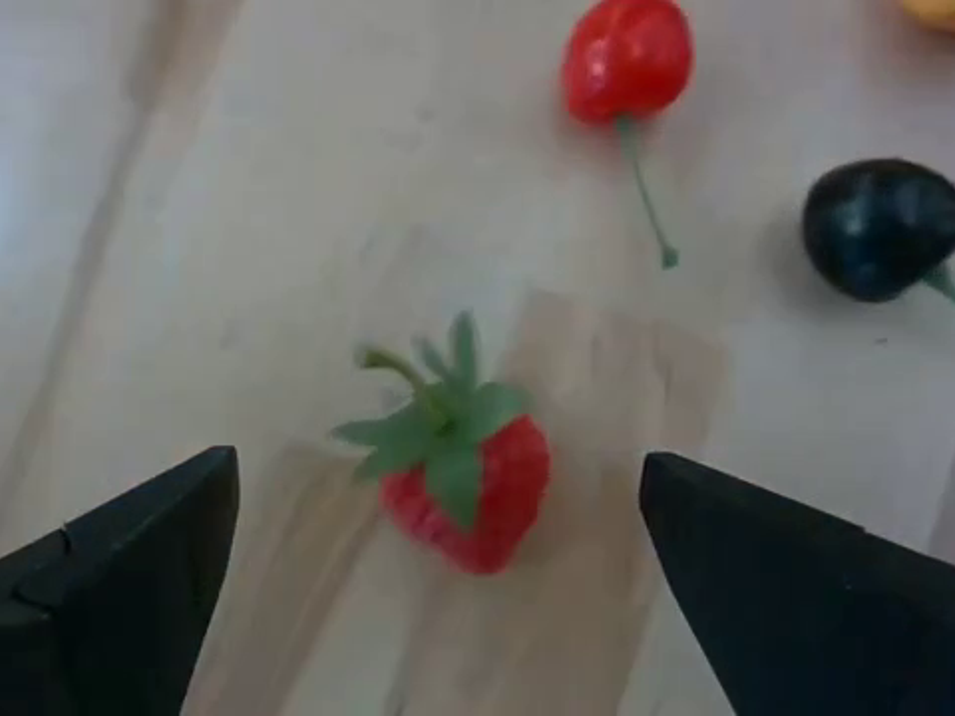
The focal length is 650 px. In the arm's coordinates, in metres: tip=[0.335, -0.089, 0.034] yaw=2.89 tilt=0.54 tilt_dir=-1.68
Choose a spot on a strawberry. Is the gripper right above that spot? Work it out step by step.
Strawberry: at (460, 454)
Where the gripper would land: (443, 476)
Error right in the image ≈ 0.003 m
Error up in the image ≈ 0.004 m
Image right, in the arm's axes = (cos(yaw), sin(yaw)) = (cos(2.89), sin(2.89)) = (-0.969, 0.249)
Image up, in the arm's axes = (-sin(yaw), cos(yaw)) = (-0.249, -0.969)
Move = error right · image right + error up · image up = 0.003 · (-0.969, 0.249) + 0.004 · (-0.249, -0.969) = (-0.004, -0.003) m
New position = tip + move = (0.335, -0.089) + (-0.004, -0.003) = (0.331, -0.092) m
Length of the move = √((-0.004)² + (-0.003)²) = 0.005 m
Lined up (within 0.02 m)? 0.005 < 0.02, so yes
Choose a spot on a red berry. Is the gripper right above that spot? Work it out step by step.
Red berry: at (478, 547)
Where the gripper would land: (443, 476)
Error right in the image ≈ 0.006 m
Error up in the image ≈ -0.012 m
Image right, in the arm's axes = (cos(yaw), sin(yaw)) = (cos(2.89), sin(2.89)) = (-0.969, 0.249)
Image up, in the arm's axes = (-sin(yaw), cos(yaw)) = (-0.249, -0.969)
Move = error right · image right + error up · image up = 0.006 · (-0.969, 0.249) + (-0.012) · (-0.249, -0.969) = (-0.003, 0.013) m
New position = tip + move = (0.335, -0.089) + (-0.003, 0.013) = (0.332, -0.076) m
Length of the move = √((-0.003)² + 0.013²) = 0.013 m
Lined up (within 0.02 m)? 0.013 < 0.02, so yes
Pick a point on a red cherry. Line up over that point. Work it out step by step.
Red cherry: at (627, 56)
Where the gripper would land: (443, 476)
Error right in the image ≈ 0.036 m
Error up in the image ≈ 0.080 m
Image right, in the arm's axes = (cos(yaw), sin(yaw)) = (cos(2.89), sin(2.89)) = (-0.969, 0.249)
Image up, in the arm's axes = (-sin(yaw), cos(yaw)) = (-0.249, -0.969)
Move = error right · image right + error up · image up = 0.036 · (-0.969, 0.249) + 0.080 · (-0.249, -0.969) = (-0.055, -0.069) m
New position = tip + move = (0.335, -0.089) + (-0.055, -0.069) = (0.280, -0.158) m
Length of the move = √((-0.055)² + (-0.069)²) = 0.088 m
Already lined up (within 0.02 m)? 0.088 ≥ 0.02, so no
